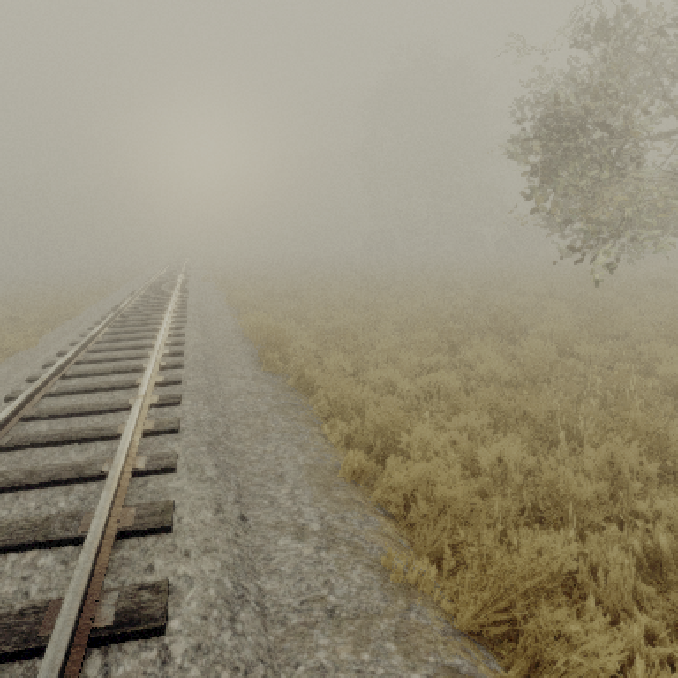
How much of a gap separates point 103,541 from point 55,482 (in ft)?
4.54

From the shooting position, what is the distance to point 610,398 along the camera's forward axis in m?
8.35

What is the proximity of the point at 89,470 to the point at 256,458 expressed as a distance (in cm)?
164

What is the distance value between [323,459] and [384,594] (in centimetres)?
229

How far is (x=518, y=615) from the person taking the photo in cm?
375

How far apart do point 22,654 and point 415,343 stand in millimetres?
9123

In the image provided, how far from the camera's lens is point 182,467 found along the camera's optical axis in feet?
17.7

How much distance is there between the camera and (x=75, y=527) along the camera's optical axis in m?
4.23

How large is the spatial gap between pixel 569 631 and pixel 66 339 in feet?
40.0

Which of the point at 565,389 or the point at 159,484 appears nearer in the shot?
the point at 159,484

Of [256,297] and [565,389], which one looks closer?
[565,389]

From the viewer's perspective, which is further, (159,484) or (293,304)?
(293,304)

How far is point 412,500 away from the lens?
563cm

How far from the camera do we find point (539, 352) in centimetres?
1003

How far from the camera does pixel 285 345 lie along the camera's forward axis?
10626mm

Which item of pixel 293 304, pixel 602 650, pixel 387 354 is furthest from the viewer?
pixel 293 304

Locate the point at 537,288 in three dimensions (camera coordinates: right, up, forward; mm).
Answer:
(6323, 1770, 19131)

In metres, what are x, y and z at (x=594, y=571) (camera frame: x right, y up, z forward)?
(1.84, -1.66, 4.73)

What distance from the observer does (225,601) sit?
3.59 metres

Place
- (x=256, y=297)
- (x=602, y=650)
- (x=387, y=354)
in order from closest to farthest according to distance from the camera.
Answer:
1. (x=602, y=650)
2. (x=387, y=354)
3. (x=256, y=297)

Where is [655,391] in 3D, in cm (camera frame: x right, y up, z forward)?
(410, -60, 814)
